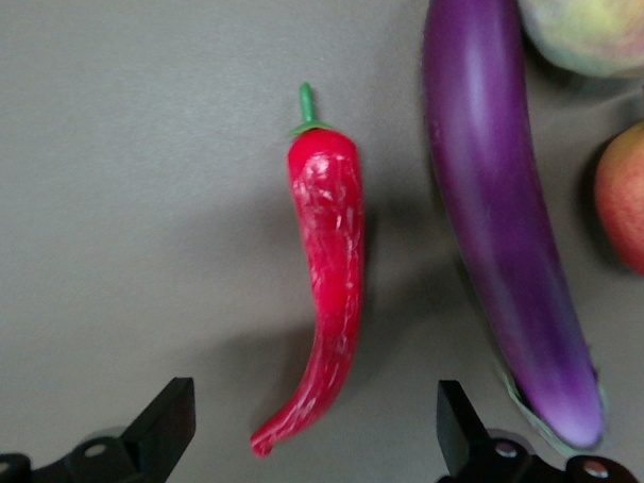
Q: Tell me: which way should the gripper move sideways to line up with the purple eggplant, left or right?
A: right
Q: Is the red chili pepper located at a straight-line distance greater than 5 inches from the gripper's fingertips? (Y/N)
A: N
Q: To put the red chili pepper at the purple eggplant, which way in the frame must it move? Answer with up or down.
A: up
